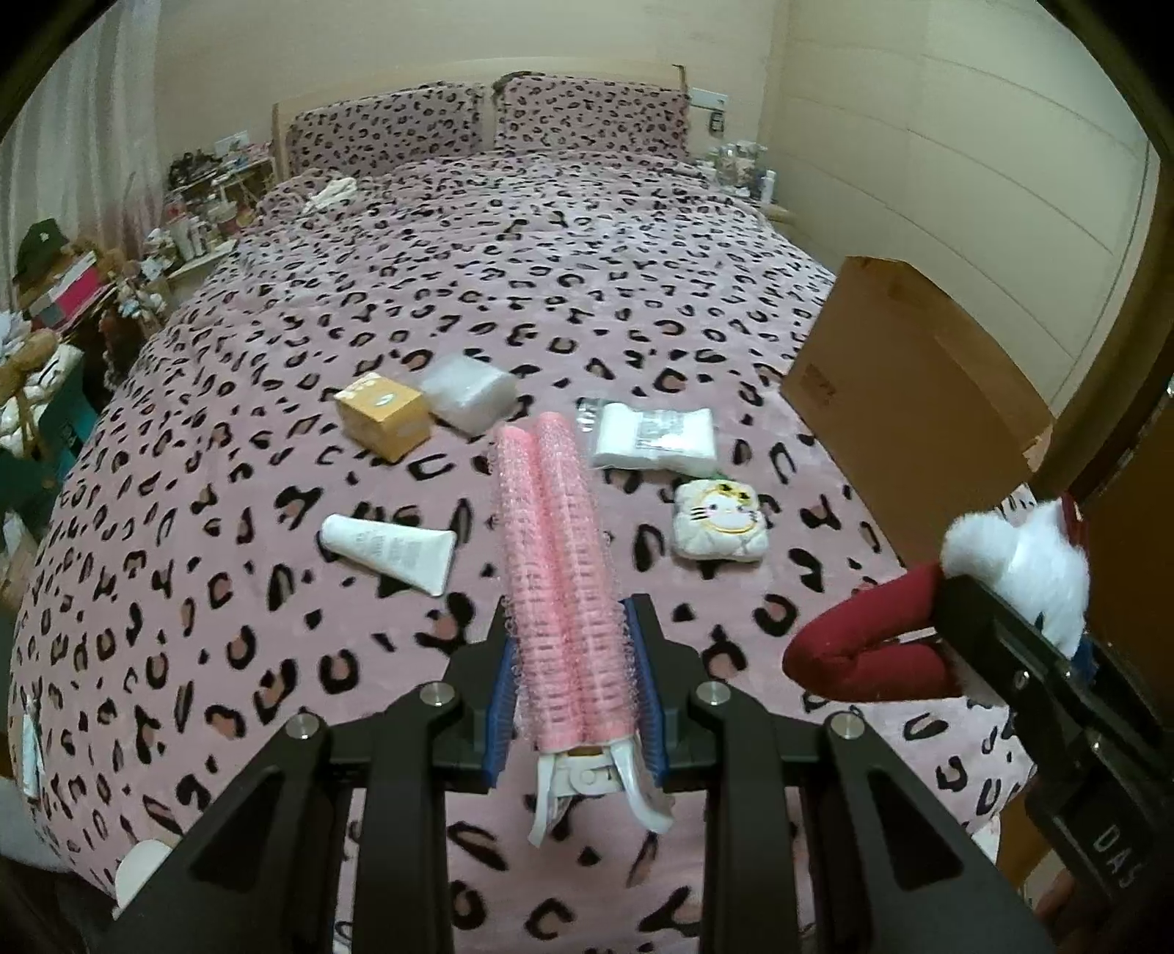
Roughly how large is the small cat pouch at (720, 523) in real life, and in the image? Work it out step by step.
Real size ≈ 6.2 cm
Opposite edges: (720, 561), (722, 478)
Size in the image = √((722 - 720)² + (561 - 478)²) = 83 px
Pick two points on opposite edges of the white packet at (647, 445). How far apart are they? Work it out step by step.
Real size ≈ 5.0 cm
Opposite edges: (645, 471), (650, 410)
Size in the image = √((650 - 645)² + (471 - 410)²) = 61 px
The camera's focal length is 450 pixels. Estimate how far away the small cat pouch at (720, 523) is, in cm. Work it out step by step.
Distance = focal length × real size / size in the image = 450 × 6.2 / 83 = 33.6 cm
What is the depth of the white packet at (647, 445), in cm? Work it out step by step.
Distance = focal length × real size / size in the image = 450 × 5.0 / 61 = 36.9 cm
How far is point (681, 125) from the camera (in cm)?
127.6
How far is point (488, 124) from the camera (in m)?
1.23
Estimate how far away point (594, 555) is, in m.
0.10
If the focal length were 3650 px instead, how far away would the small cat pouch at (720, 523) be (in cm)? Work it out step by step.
Distance = focal length × real size / size in the image = 3650 × 6.2 / 83 = 272.7 cm
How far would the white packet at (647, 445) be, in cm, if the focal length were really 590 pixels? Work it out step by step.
Distance = focal length × real size / size in the image = 590 × 5.0 / 61 = 48.4 cm
